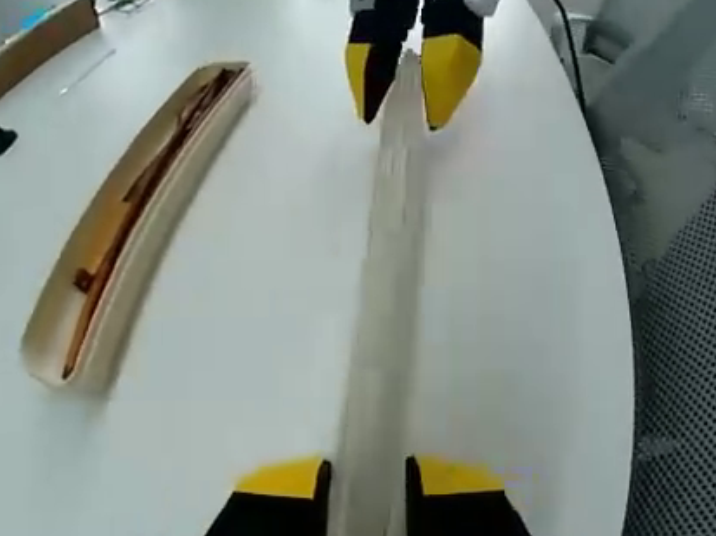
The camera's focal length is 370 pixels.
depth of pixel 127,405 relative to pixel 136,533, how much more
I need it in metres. 0.030
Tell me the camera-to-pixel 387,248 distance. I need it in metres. 0.160
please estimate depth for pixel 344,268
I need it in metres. 0.162
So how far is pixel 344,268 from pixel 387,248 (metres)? 0.021
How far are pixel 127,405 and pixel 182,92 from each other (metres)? 0.209
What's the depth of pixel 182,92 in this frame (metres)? 0.223
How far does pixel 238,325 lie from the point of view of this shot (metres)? 0.148
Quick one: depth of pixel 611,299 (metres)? 0.149
